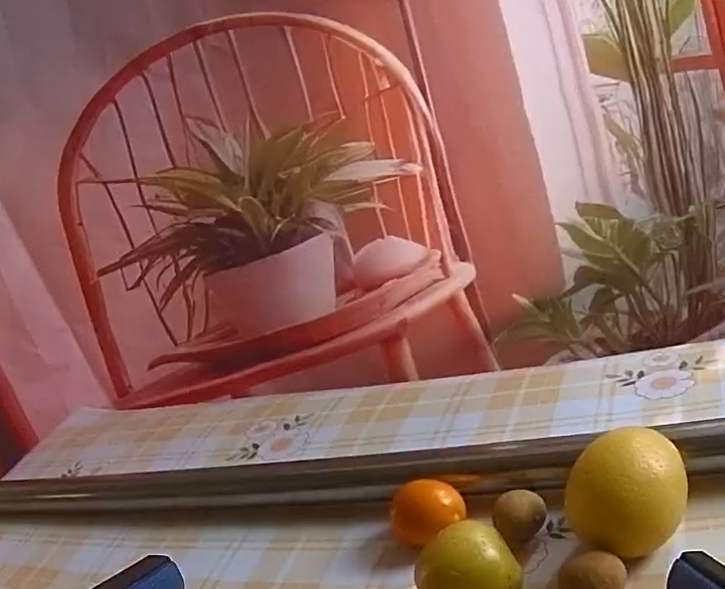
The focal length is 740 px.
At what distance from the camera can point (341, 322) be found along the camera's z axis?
2.648 ft

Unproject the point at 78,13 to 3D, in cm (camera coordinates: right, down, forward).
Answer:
(-28.2, -28.2, 66.1)

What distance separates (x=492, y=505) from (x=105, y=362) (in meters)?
0.531

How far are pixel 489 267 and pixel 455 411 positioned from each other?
0.391 metres

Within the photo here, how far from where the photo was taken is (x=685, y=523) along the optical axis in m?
0.313

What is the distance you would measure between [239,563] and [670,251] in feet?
2.306

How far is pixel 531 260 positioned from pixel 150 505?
54.9cm

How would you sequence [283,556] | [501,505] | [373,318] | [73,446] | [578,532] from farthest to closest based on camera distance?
[373,318] > [73,446] > [283,556] > [501,505] > [578,532]

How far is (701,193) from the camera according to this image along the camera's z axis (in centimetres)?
87.6

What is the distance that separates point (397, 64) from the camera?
2.473ft

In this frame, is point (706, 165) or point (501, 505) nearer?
point (501, 505)

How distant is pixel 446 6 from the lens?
0.747 meters

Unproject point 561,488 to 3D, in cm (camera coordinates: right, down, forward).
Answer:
(10.3, 9.9, 36.6)

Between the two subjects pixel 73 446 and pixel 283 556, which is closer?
pixel 283 556

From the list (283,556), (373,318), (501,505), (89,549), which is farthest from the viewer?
(373,318)

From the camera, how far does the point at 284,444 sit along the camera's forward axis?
522 mm

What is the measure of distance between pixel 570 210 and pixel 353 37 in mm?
326

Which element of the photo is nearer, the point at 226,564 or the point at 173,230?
the point at 226,564

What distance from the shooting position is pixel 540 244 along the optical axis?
86.0 cm

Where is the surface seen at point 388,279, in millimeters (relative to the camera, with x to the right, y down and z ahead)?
(28, -17, 814)

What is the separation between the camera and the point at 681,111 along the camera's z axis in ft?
2.765

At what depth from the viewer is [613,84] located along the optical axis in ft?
2.682

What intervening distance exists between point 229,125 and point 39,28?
0.224 m
